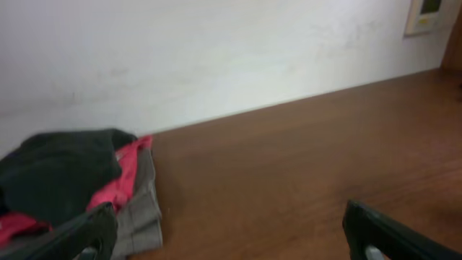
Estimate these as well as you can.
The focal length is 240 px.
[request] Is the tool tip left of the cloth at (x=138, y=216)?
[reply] no
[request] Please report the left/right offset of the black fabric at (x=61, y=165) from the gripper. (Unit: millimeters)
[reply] left by 208 mm
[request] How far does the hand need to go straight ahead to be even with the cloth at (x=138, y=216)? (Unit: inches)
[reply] 5.8 in
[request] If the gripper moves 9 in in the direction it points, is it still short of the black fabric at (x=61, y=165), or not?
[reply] no
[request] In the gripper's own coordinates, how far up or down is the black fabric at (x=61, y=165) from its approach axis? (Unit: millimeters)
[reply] down by 91 mm
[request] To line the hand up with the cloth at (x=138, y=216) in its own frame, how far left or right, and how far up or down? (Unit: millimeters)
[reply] left by 119 mm and down by 157 mm
